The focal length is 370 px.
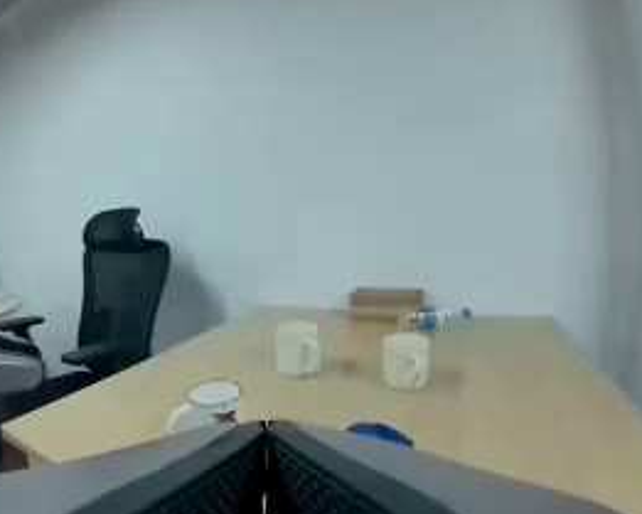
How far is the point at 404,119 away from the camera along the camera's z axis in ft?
3.820

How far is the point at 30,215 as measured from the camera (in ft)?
5.978

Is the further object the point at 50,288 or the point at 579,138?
the point at 50,288

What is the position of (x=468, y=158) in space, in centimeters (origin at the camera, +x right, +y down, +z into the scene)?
(46.6, -30.5, 112.1)

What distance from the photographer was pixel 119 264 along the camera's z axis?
1.317 meters

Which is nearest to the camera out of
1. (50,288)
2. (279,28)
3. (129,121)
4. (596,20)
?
(596,20)

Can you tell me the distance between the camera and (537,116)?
1040mm

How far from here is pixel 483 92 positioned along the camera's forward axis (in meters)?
1.080

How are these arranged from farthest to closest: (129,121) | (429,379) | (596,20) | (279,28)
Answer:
(129,121) > (279,28) > (596,20) > (429,379)

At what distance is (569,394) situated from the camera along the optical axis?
1.954ft

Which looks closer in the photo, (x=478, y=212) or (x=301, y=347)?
(x=301, y=347)

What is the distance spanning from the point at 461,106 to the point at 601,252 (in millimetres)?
624

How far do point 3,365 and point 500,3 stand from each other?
146.2cm

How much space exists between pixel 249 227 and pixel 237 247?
94 millimetres

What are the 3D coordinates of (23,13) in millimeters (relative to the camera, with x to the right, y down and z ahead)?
(-1935, -1630, 1721)

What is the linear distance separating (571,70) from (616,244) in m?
0.549

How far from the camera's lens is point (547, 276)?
1083 mm

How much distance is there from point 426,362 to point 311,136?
2.892 ft

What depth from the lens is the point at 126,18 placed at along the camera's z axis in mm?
1451

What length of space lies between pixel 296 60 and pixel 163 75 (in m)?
0.626

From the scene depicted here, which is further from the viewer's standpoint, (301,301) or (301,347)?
(301,301)

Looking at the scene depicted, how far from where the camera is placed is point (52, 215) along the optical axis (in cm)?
174.8

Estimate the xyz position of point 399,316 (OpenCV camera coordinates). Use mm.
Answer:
(235, 175, 1098)
